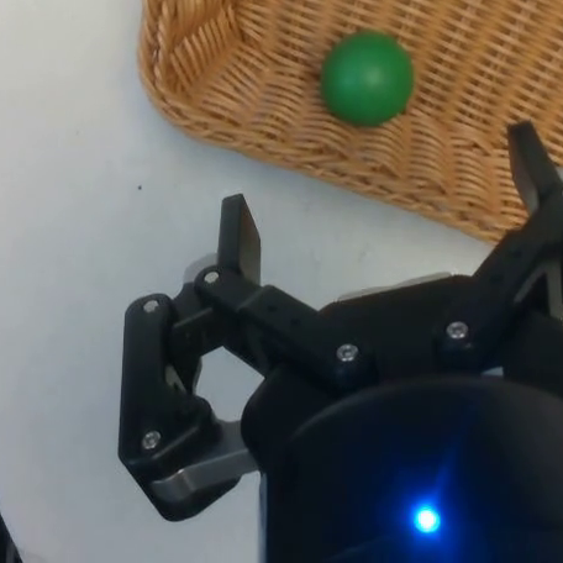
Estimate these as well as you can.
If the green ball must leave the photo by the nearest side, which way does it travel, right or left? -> right
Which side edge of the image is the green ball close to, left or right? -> right
